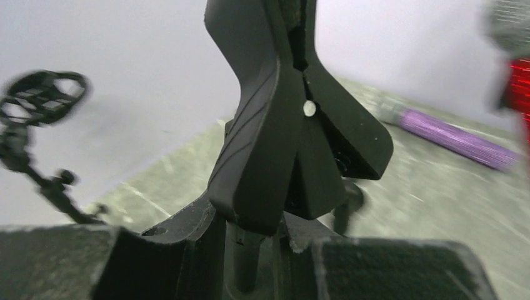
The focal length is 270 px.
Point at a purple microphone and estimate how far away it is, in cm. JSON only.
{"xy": [475, 148], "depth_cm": 45.8}
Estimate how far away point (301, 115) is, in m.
0.08
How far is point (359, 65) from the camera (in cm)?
71.1
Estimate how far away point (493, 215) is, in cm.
39.4
